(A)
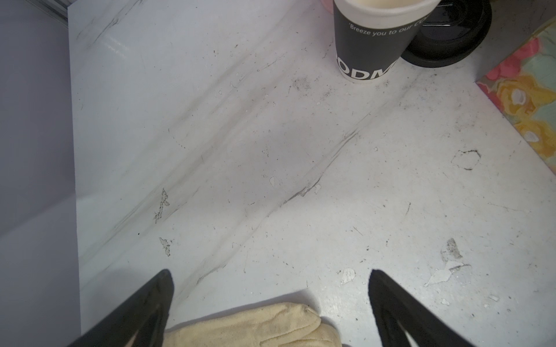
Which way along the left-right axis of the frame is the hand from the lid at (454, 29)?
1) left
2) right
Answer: 1
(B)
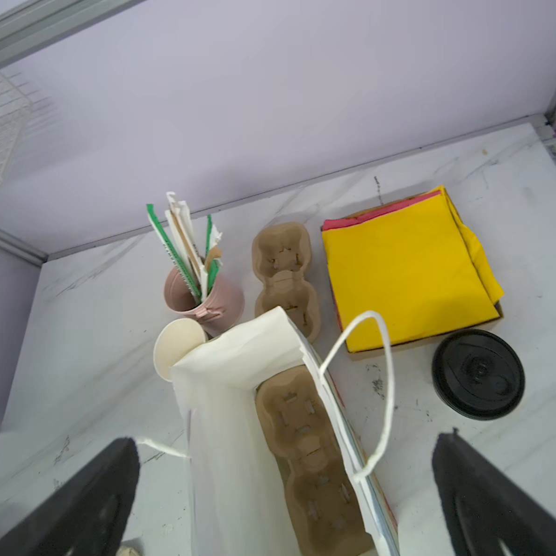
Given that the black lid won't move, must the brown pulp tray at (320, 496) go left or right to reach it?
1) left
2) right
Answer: 2
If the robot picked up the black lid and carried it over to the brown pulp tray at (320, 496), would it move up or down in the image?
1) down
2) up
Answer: 1
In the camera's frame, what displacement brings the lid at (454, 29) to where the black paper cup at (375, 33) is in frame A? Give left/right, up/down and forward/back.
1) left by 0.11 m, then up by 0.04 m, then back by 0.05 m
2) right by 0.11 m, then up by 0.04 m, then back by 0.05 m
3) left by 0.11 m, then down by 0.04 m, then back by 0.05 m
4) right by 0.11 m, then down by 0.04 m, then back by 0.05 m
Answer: 3
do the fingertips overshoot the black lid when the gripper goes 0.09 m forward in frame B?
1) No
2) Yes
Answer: 1
